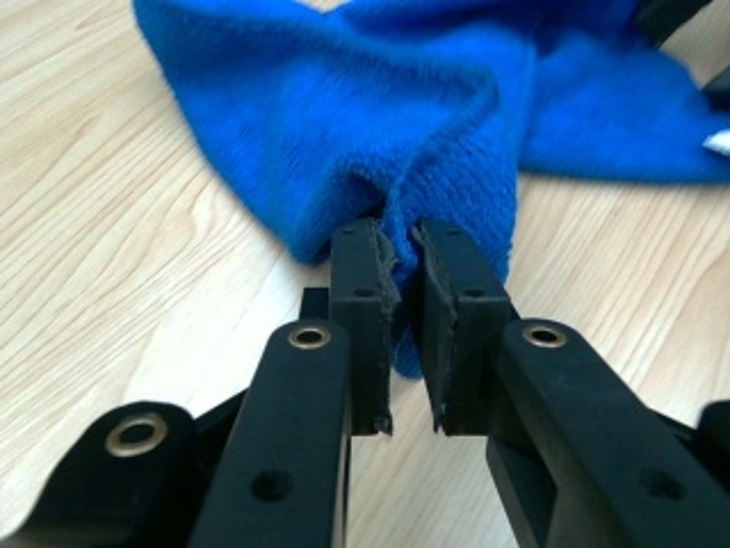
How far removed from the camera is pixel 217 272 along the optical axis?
0.16 metres

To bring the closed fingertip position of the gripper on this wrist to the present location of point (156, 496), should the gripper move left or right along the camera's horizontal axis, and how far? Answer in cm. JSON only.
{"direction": "left", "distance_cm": 2.7}

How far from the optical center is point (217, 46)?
0.18 metres

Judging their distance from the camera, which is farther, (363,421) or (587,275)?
(587,275)

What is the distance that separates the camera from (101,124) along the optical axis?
0.665ft

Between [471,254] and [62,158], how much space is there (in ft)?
0.57

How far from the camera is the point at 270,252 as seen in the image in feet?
0.54

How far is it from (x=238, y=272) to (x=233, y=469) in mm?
113

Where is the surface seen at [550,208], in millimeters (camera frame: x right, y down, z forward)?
(65, -23, 174)

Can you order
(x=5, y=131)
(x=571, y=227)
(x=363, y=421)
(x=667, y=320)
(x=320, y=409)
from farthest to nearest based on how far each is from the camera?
(x=5, y=131), (x=571, y=227), (x=667, y=320), (x=363, y=421), (x=320, y=409)

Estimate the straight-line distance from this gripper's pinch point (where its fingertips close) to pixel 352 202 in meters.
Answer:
0.03

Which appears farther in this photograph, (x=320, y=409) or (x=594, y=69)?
(x=594, y=69)

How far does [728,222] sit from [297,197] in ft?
0.48

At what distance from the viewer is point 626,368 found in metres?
0.14

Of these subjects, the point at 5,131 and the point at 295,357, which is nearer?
the point at 295,357

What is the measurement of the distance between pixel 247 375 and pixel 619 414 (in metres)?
0.10

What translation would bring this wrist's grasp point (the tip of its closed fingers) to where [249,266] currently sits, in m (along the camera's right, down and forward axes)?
(-0.042, 0.002, 0.055)

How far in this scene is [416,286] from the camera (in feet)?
0.35

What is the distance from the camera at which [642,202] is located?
17.5cm

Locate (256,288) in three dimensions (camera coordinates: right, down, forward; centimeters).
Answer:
(-3.5, 0.5, 15.8)

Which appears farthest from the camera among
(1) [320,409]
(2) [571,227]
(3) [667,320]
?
(2) [571,227]

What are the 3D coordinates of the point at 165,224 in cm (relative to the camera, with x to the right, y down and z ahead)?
(-7.0, -1.7, 17.3)

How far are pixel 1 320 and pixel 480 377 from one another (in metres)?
0.15

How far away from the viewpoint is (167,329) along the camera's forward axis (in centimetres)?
15.1

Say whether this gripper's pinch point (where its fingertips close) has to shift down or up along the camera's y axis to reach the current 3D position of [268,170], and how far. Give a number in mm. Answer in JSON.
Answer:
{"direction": "up", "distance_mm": 31}

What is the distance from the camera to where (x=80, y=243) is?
169 mm

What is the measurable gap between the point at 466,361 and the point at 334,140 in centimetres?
8.8
